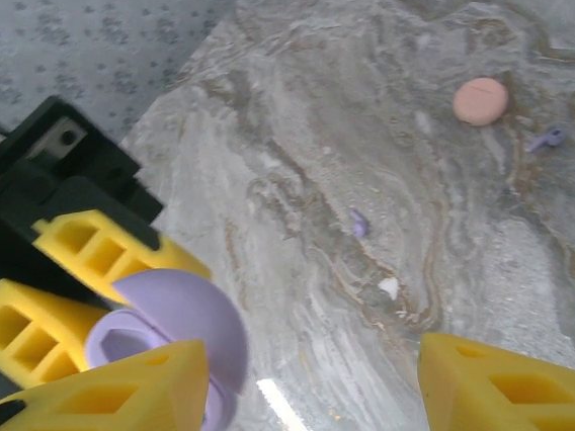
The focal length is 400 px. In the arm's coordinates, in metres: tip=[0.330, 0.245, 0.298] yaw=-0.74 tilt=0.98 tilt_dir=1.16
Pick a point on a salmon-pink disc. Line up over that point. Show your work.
Salmon-pink disc: at (481, 98)
Going straight down, the gripper lands at: (461, 383)
Offset right in the image ≈ 0.067 m
Offset up in the image ≈ 0.250 m
Image right, in the arm's axes = (cos(yaw), sin(yaw)) = (cos(-0.74), sin(-0.74)) = (0.738, -0.674)
Image up, in the arm's axes = (-sin(yaw), cos(yaw)) = (0.674, 0.738)
Move = offset right · image right + offset up · image up = 0.067 · (0.738, -0.674) + 0.250 · (0.674, 0.738) = (0.218, 0.139) m
New position = tip + move = (0.330, 0.245) + (0.218, 0.139) = (0.548, 0.384) m
Distance to move = √(0.218² + 0.139²) = 0.259 m
Lined up before the move (within 0.02 m)? 0.259 ≥ 0.02, so no
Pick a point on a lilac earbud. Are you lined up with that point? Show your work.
Lilac earbud: at (553, 138)
Going straight down, the gripper lands at: (461, 383)
Offset right in the image ≈ 0.116 m
Offset up in the image ≈ 0.196 m
Image right, in the arm's axes = (cos(yaw), sin(yaw)) = (cos(-0.74), sin(-0.74)) = (0.738, -0.674)
Image up, in the arm's axes = (-sin(yaw), cos(yaw)) = (0.674, 0.738)
Move = offset right · image right + offset up · image up = 0.116 · (0.738, -0.674) + 0.196 · (0.674, 0.738) = (0.218, 0.066) m
New position = tip + move = (0.330, 0.245) + (0.218, 0.066) = (0.548, 0.311) m
Distance to move = √(0.218² + 0.066²) = 0.228 m
Lined up (within 0.02 m)? 0.228 ≥ 0.02, so no
